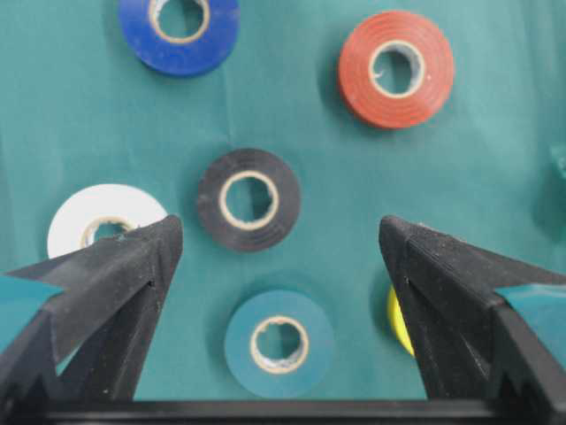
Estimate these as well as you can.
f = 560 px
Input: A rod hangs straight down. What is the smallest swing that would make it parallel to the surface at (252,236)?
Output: 89 deg
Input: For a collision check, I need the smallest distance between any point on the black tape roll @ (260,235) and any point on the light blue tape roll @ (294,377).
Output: 28 millimeters
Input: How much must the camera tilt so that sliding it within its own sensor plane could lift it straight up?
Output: 85 deg
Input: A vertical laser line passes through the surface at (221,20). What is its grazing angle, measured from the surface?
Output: 84 deg
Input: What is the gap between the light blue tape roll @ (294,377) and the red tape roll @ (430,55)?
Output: 120 millimeters
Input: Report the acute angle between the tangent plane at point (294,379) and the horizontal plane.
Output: 3 deg
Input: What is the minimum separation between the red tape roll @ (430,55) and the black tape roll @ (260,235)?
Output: 56 millimeters
